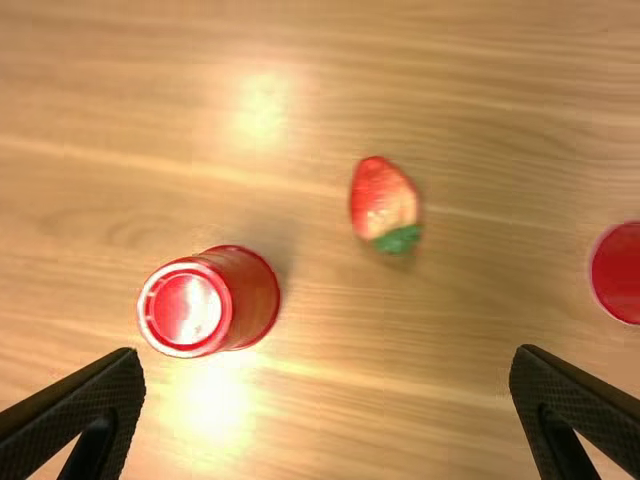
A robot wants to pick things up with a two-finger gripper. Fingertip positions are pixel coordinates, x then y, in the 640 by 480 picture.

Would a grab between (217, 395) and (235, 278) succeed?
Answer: No

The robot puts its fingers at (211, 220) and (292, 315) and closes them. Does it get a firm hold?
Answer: No

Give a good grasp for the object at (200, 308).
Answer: [[193, 243], [234, 362]]

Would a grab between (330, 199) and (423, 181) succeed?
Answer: Yes

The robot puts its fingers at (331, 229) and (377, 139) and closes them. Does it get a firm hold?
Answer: No

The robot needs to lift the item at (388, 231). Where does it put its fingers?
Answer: [[337, 207], [425, 203]]

